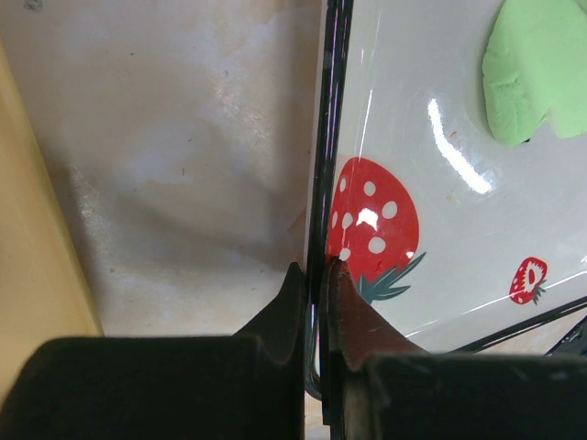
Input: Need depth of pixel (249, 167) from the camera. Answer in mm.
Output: ~125 millimetres
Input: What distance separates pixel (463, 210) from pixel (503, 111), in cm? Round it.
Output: ~5 centimetres
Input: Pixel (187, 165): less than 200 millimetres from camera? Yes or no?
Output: Yes
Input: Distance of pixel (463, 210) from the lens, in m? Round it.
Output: ~0.17 metres
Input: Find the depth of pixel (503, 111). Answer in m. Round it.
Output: ~0.14 metres
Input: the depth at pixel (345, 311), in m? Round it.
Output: ~0.10 metres
